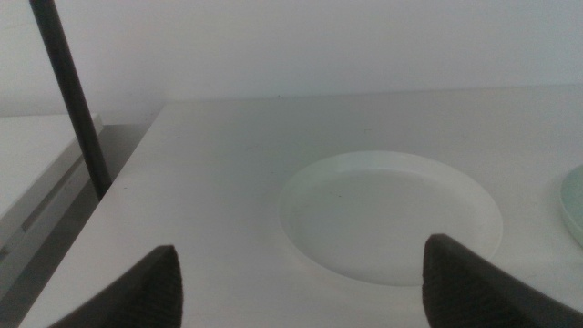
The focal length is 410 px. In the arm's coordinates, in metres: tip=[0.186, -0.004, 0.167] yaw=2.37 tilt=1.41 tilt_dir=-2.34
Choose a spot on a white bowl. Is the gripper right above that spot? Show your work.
White bowl: at (392, 214)
Where the gripper would land: below the picture
Offset right in the picture ≈ 0.089 m
Offset up in the picture ≈ 0.217 m
Picture right, in the arm's axes = (cos(yaw), sin(yaw)) = (cos(2.37), sin(2.37)) = (-0.717, 0.697)
Picture up, in the arm's axes = (-sin(yaw), cos(yaw)) = (-0.697, -0.717)
Move = offset right · picture right + offset up · picture up = 0.089 · (-0.717, 0.697) + 0.217 · (-0.697, -0.717) = (-0.215, -0.094) m
New position = tip + move = (0.186, -0.004) + (-0.215, -0.094) = (-0.029, -0.098) m
Length of the move = √((-0.215)² + (-0.094)²) = 0.235 m
Lined up (within 0.02 m)? 0.235 ≥ 0.02, so no
